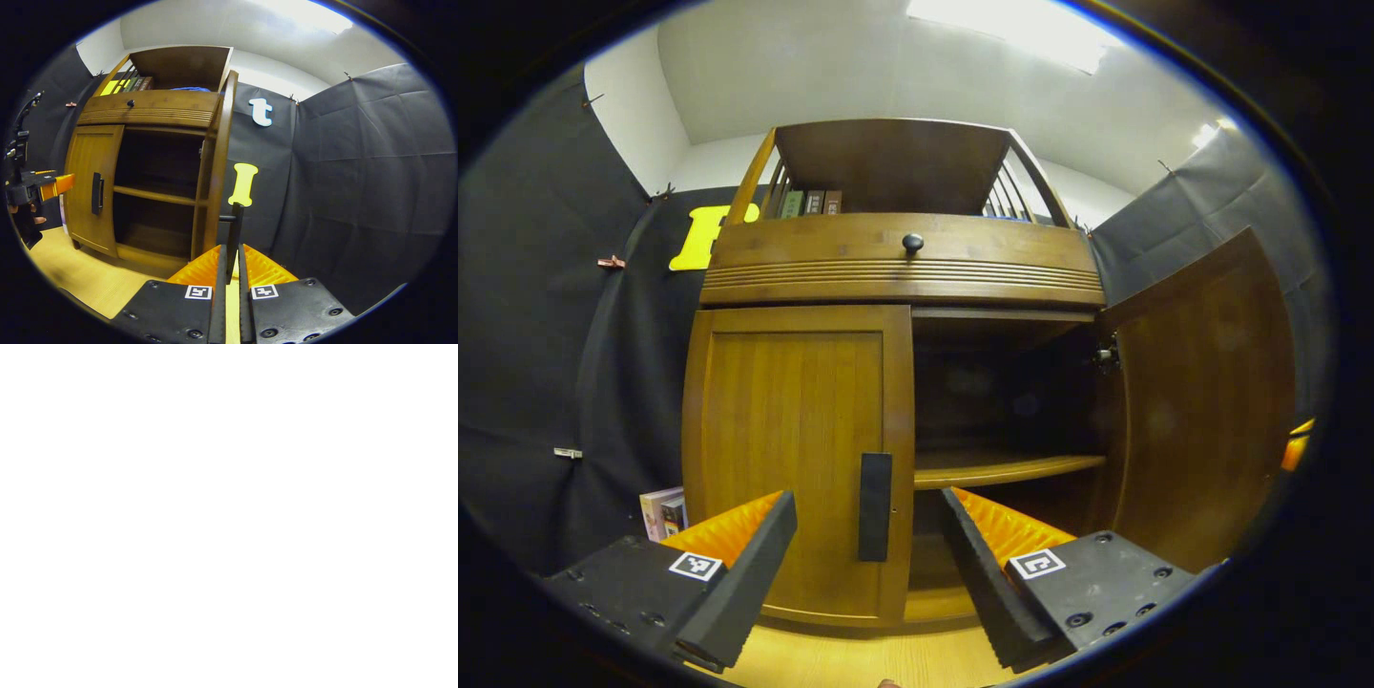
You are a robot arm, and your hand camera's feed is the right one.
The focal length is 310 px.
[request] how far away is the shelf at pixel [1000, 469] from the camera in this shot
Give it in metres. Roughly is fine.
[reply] 0.36 metres.
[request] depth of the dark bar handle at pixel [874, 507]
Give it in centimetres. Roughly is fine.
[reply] 27 centimetres.
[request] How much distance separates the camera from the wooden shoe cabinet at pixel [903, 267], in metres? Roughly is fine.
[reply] 0.37 metres.
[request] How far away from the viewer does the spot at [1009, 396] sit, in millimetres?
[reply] 673 millimetres.
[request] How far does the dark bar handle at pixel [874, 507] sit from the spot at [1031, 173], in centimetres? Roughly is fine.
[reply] 72 centimetres.
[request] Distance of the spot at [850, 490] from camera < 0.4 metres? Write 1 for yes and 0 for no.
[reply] 1
